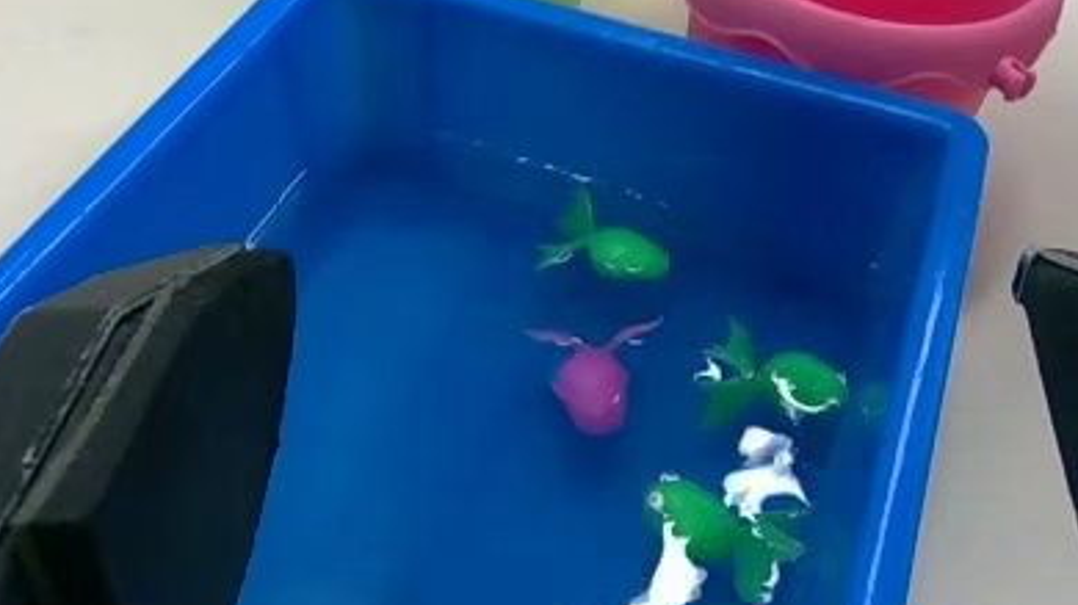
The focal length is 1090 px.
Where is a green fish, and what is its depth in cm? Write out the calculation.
Pixel: (797, 379)
Edges: (700, 372), (833, 367)
Apparent span = sqrt((833 - 700)^2 + (372 - 367)^2) = 133 px
Physical span ≈ 3.7 cm
Distance = focal length * physical span / apparent span = 1090 * 3.7 / 133 = 30.3 cm
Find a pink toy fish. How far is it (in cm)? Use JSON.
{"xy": [592, 379], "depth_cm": 28.4}
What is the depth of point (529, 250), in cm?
32.8
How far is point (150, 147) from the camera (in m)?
0.248
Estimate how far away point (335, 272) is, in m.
0.318
